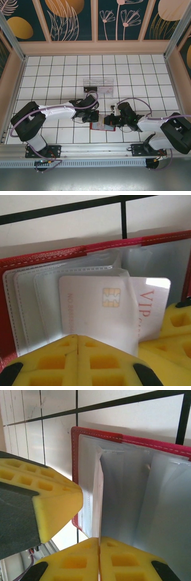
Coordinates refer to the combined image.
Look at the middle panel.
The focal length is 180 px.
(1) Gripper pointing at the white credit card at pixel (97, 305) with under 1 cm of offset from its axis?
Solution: no
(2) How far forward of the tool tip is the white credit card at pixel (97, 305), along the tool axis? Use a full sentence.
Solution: Measured along the approach axis, the fingertips are short of the white credit card at pixel (97, 305) by 0.6 cm.
